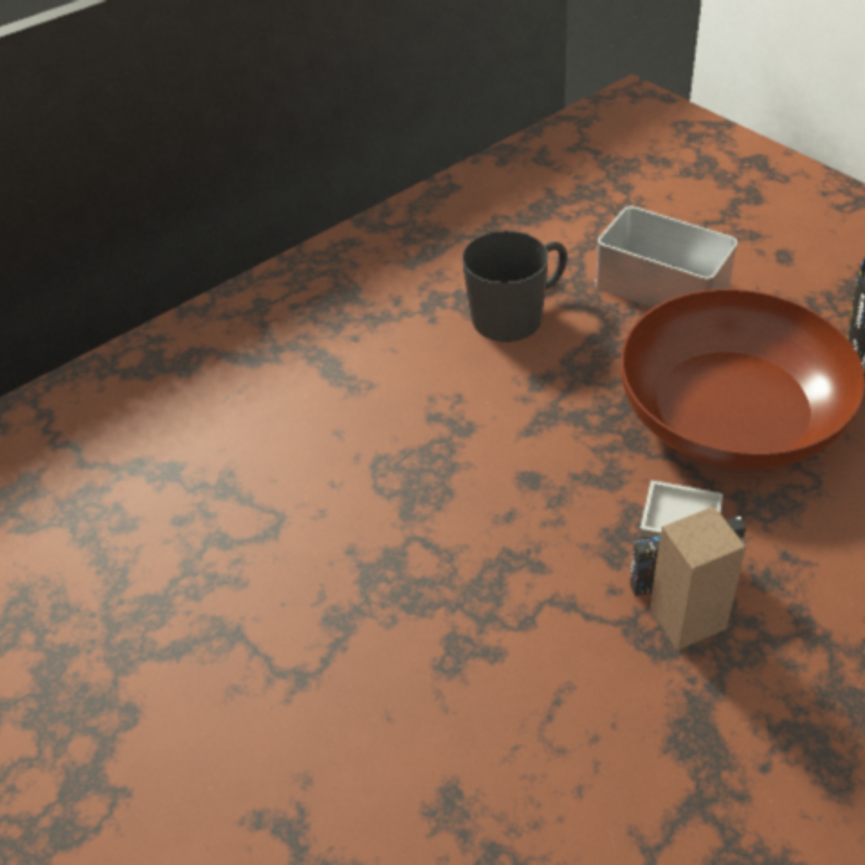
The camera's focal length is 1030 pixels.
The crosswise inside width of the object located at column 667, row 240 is 7.8 centimetres.
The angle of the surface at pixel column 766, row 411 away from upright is 90 deg.
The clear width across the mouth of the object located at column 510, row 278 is 8.9 centimetres.
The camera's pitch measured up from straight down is 44 deg.
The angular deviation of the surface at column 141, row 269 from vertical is 0 deg.
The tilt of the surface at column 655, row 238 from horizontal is 90 deg.
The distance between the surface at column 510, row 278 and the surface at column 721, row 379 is 26.5 centimetres.
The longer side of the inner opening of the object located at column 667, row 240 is 13.4 centimetres.
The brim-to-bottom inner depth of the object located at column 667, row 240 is 6.1 centimetres.
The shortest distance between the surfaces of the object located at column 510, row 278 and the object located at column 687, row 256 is 3.5 centimetres.
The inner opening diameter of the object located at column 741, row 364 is 23.0 centimetres.
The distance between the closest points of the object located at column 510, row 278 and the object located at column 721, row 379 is 11.0 centimetres.
